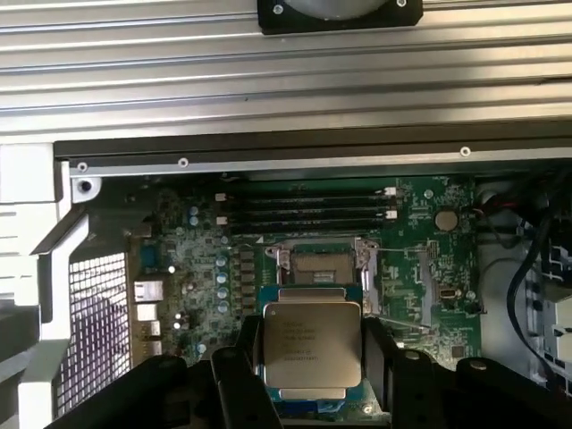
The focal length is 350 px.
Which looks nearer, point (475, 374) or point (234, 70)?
point (475, 374)

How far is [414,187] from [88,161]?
0.26m

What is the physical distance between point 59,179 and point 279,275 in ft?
0.64

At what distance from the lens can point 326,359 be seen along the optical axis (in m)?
0.14

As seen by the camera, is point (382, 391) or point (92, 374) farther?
point (92, 374)

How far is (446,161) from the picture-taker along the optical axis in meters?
0.17

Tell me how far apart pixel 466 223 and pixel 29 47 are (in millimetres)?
463

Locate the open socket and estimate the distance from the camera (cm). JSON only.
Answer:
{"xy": [323, 263], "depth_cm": 31.8}

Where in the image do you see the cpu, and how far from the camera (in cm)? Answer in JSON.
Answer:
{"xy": [309, 343], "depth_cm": 13.7}

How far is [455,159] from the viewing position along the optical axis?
0.17 meters

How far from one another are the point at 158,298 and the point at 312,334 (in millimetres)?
198

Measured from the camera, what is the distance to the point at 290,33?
13.64 inches

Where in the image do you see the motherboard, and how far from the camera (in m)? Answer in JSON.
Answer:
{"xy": [410, 268], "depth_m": 0.324}

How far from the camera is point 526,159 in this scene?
176 mm

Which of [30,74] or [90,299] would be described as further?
[30,74]

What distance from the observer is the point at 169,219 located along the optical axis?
0.33 metres

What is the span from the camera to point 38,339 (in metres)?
0.18

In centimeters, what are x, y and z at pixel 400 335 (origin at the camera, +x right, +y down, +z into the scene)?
(10.7, 10.8, 32.4)

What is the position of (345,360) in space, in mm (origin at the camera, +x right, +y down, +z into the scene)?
(23, 55, 136)

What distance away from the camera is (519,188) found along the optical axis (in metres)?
0.33
